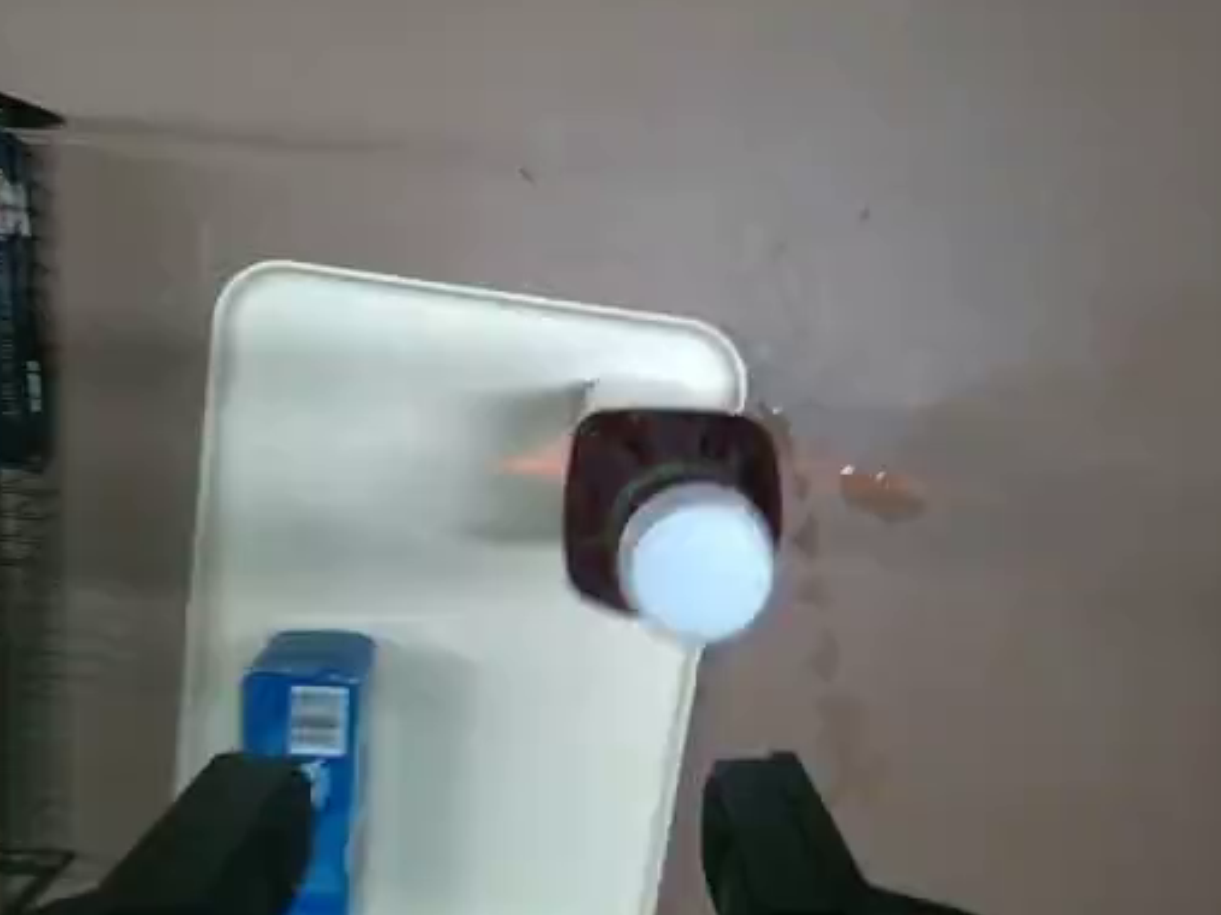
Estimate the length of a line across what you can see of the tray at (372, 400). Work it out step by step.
Physical span ≈ 27.0 cm
Opposite edges: (191, 596), (693, 669)
Apparent span = √((693 - 191)² + (669 - 596)²) = 507 px
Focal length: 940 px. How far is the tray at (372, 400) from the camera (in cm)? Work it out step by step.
Depth = focal length · physical span / apparent span = 940 · 27.0 / 507 = 50.1 cm
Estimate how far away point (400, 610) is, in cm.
49.4
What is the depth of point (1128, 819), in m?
0.517
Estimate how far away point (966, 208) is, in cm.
46.3
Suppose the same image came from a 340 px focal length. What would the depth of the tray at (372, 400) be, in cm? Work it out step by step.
Depth = focal length · physical span / apparent span = 340 · 27.0 / 507 = 18.1 cm
